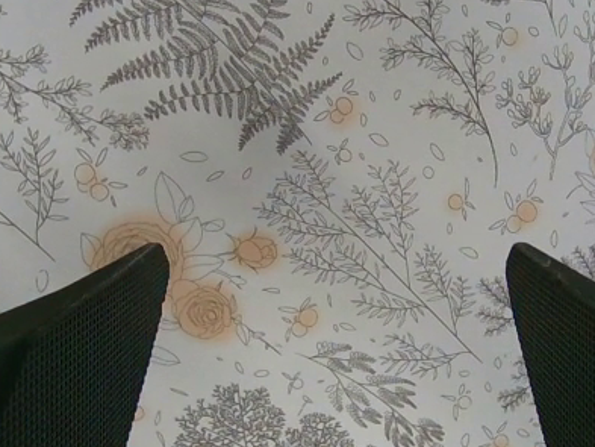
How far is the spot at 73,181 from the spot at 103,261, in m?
0.04 m
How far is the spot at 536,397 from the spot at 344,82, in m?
0.19 m
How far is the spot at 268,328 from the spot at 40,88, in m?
0.16 m
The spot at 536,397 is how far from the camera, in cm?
Looks like 13 cm.
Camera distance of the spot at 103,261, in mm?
Close to 289 mm.
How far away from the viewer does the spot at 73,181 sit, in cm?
Around 28 cm.
